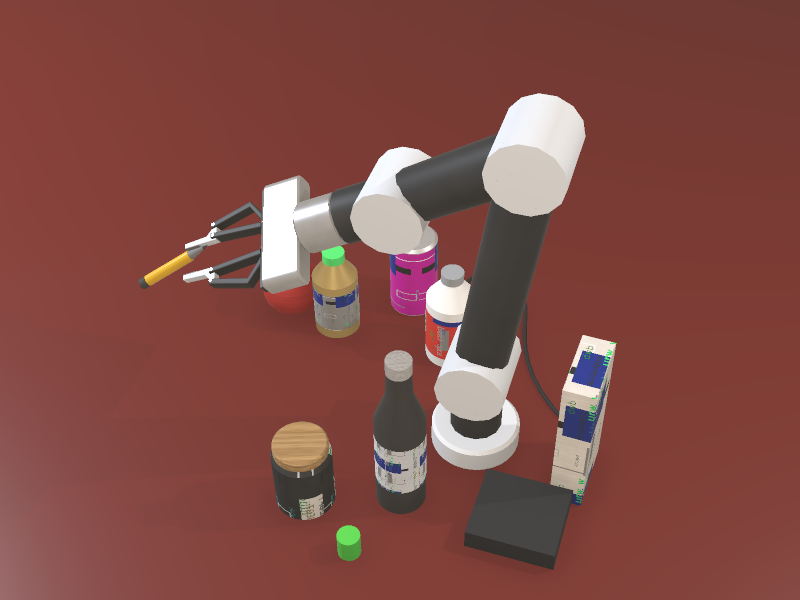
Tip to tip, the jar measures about 0.12 metres.
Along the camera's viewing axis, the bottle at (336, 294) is 1.48 metres out.
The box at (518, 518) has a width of 0.11 metres.
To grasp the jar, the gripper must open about 0.07 metres.
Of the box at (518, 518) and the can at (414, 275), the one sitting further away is the can.
